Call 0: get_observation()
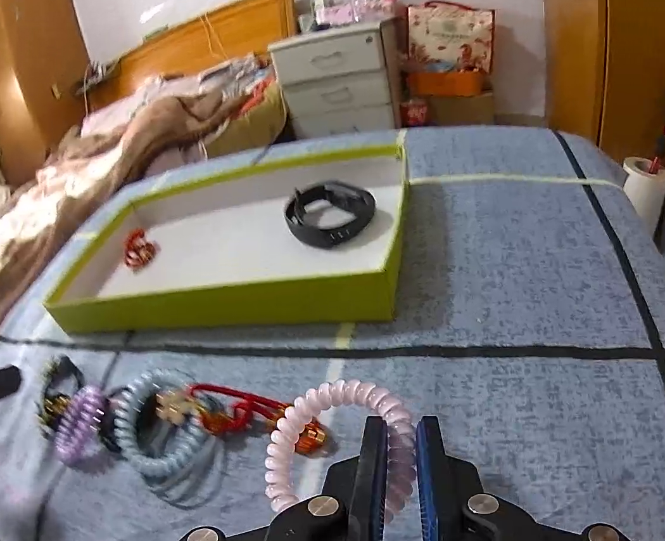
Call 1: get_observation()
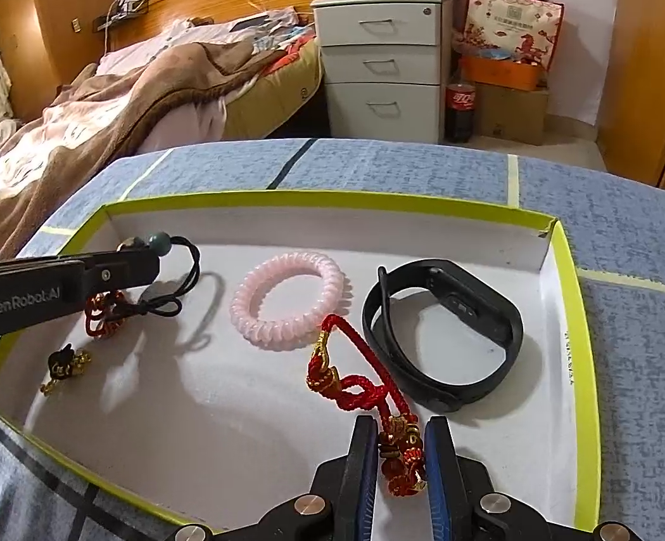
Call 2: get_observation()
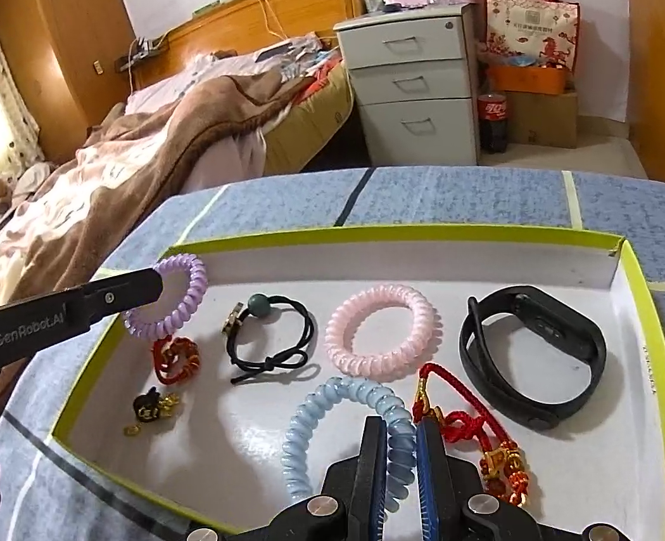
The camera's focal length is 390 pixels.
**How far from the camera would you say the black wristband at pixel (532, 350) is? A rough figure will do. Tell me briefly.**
Depth: 151 millimetres.

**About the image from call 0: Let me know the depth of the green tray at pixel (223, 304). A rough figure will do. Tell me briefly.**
I'd say 204 millimetres.

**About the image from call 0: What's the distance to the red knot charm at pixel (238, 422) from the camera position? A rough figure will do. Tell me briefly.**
Looks like 159 millimetres.

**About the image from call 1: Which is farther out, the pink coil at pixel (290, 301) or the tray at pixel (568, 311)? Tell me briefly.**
The pink coil is the farther one.

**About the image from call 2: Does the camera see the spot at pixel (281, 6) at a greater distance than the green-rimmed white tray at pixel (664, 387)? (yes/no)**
yes

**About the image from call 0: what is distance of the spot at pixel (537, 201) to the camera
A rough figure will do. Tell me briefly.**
Somewhere near 242 millimetres.

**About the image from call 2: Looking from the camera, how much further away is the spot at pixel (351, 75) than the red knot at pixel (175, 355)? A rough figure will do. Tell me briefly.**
The spot at pixel (351, 75) is 965 millimetres farther back.

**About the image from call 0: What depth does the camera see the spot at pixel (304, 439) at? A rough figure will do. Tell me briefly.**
Roughly 148 millimetres from the viewpoint.

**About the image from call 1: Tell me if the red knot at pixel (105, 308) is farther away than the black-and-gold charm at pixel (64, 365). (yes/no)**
yes

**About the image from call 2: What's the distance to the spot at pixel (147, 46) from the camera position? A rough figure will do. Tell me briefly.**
1746 millimetres from the camera.

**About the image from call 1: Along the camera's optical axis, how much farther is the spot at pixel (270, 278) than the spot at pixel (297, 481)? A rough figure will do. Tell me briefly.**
Just about 68 millimetres.

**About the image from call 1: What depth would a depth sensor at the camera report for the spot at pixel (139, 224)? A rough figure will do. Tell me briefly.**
The depth is 235 millimetres.

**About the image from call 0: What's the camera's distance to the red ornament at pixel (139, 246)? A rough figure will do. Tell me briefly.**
That's 312 millimetres.

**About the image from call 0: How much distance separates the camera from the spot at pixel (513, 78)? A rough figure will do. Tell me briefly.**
About 1447 millimetres from the camera.

